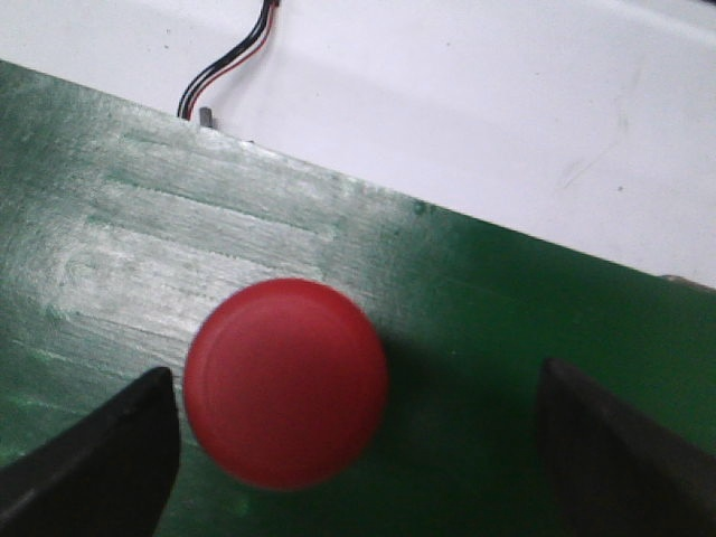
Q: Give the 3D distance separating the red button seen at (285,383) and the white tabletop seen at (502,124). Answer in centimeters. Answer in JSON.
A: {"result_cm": 20}
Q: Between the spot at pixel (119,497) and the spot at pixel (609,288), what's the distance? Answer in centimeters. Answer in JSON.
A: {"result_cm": 16}
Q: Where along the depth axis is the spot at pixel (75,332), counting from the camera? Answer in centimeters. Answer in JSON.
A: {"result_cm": 17}
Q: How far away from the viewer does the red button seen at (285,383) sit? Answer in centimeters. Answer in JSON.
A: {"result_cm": 11}
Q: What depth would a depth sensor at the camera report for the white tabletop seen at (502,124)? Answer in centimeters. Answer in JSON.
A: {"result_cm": 27}
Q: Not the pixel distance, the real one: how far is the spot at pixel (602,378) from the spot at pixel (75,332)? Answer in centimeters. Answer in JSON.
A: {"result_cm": 17}
